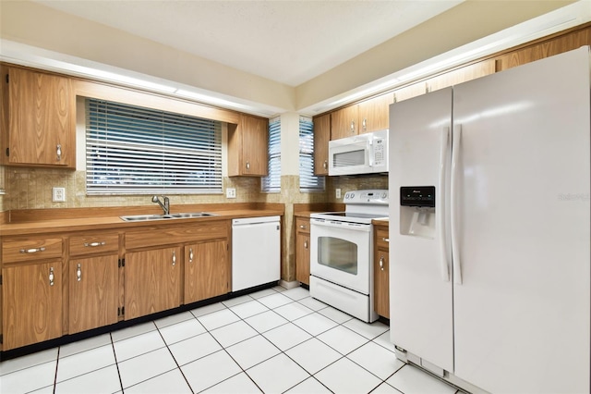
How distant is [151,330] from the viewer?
89.7 inches

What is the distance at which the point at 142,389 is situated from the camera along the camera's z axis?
1589 mm

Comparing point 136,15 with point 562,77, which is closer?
point 562,77

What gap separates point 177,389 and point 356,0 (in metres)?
2.78

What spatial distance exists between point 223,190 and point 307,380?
2.48 m

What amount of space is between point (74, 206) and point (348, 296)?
107 inches

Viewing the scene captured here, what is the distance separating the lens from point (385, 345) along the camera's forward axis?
2061mm

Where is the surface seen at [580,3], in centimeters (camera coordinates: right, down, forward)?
(156, -106, 147)

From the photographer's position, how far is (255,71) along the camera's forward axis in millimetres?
2943

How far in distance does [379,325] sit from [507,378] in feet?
3.62

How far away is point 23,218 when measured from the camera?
2.27 metres

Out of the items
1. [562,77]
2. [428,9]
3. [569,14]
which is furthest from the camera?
[428,9]

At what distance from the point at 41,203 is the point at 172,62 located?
5.61 feet

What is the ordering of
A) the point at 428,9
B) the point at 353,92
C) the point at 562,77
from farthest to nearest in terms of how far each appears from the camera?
the point at 353,92
the point at 428,9
the point at 562,77

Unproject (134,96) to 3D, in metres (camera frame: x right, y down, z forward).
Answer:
(-1.59, -0.99, 2.63)

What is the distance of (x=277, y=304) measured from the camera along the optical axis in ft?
9.26

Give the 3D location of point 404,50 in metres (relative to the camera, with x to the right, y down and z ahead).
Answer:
(0.91, -1.22, 2.23)

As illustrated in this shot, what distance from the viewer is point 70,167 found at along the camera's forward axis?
2311mm

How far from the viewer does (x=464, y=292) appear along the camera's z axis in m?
1.50

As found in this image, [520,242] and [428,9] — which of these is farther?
[428,9]

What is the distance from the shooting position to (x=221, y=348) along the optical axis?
6.62 feet

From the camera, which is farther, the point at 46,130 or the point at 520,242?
the point at 46,130

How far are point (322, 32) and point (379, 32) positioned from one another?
0.48 metres
